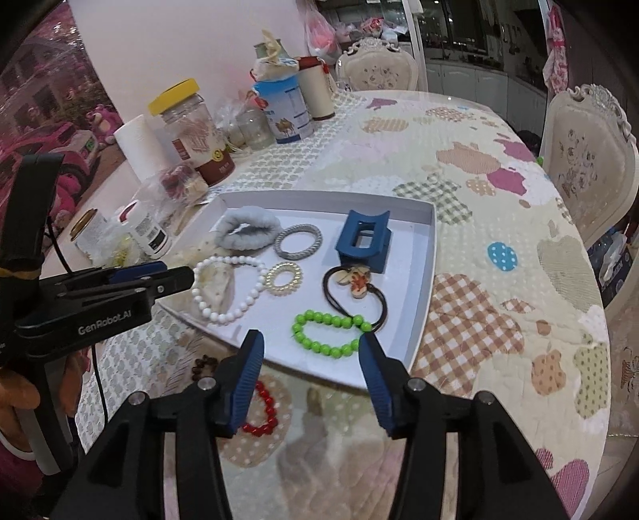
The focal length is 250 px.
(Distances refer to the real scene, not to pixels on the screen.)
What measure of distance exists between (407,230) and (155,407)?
28.4cm

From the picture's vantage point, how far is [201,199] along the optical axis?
0.45 meters

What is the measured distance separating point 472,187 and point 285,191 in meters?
0.28

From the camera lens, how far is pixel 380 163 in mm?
390

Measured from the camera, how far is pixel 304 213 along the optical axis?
33.9cm

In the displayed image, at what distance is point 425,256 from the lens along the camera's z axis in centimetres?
24.8

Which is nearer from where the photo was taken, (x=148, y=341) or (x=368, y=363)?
(x=368, y=363)

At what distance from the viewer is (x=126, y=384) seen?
0.22 metres

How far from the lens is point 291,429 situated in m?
0.17

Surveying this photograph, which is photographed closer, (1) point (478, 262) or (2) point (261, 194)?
(1) point (478, 262)

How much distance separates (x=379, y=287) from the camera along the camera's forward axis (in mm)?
237

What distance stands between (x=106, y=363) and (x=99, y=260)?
19.6cm

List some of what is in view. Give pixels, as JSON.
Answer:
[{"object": "white tray", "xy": [430, 256]}, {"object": "green bead bracelet", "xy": [326, 334]}]

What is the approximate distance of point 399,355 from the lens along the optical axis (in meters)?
0.19

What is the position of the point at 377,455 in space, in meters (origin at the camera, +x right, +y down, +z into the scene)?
(0.047, 0.148, 0.140)

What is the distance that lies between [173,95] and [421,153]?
0.49m

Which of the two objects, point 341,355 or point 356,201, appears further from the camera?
point 356,201

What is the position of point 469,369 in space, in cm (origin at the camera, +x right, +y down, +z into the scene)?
(12.9, 9.0, 16.4)
